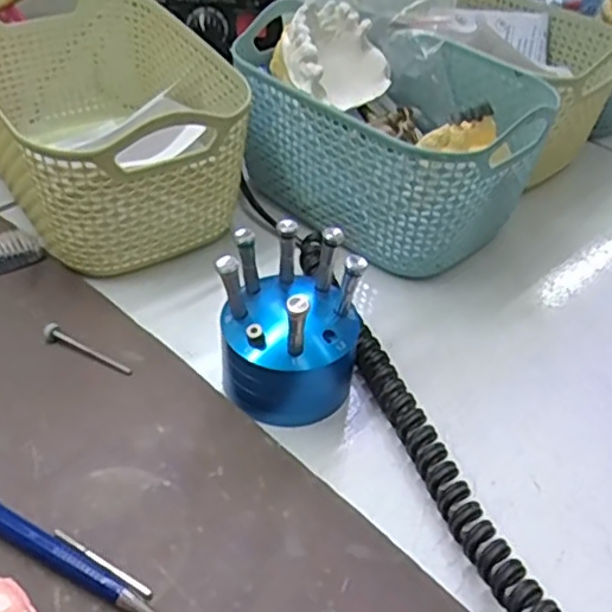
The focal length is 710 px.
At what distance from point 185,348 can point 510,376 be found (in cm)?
15.4

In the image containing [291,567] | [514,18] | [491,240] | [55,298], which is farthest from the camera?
[514,18]

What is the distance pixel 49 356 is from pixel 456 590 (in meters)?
0.20

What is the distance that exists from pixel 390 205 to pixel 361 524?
6.18 inches

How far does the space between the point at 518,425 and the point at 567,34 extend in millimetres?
288

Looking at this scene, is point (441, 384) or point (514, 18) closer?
point (441, 384)

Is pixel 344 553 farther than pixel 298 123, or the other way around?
pixel 298 123

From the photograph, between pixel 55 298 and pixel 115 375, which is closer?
pixel 115 375

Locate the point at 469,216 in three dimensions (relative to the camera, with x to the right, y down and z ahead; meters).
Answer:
(0.081, -0.045, 0.352)

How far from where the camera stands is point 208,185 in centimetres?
35.3

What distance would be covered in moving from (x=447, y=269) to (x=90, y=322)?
18.7 cm

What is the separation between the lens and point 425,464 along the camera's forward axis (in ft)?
0.93

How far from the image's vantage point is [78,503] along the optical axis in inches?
10.46

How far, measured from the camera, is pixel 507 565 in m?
0.25

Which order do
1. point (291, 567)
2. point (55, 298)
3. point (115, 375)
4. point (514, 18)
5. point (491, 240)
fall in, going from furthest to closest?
point (514, 18)
point (491, 240)
point (55, 298)
point (115, 375)
point (291, 567)

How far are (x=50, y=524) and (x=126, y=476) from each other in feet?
0.11

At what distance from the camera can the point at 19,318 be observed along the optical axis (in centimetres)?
33.7

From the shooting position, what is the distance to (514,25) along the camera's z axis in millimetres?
464

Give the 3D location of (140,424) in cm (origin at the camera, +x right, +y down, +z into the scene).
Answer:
(-6.9, 4.9, 29.6)

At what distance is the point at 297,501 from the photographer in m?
0.27

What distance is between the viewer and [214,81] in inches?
15.33

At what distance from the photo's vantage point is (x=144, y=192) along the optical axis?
0.33m

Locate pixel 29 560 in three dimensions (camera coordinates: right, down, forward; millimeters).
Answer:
(-97, 89, 248)
